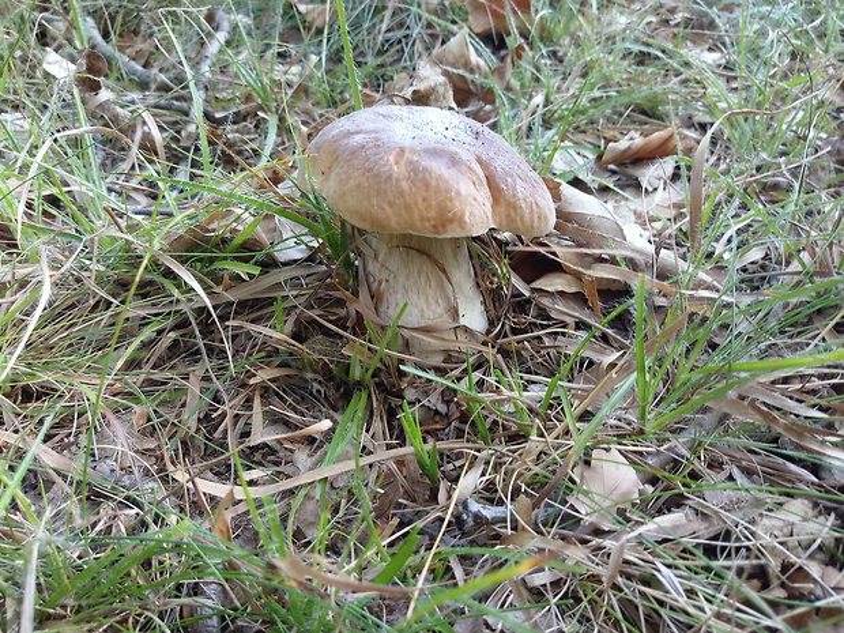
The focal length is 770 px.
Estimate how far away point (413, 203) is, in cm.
31.8
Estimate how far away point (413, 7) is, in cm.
61.0
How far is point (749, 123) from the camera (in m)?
0.49
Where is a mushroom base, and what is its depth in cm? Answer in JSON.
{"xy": [425, 287], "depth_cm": 37.6}
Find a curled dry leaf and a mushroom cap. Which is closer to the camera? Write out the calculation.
Curled dry leaf: pixel (641, 147), depth ≈ 51.0 cm
Mushroom cap: pixel (425, 176), depth ≈ 32.0 cm
Comparison: 32.0 < 51.0
Answer: mushroom cap
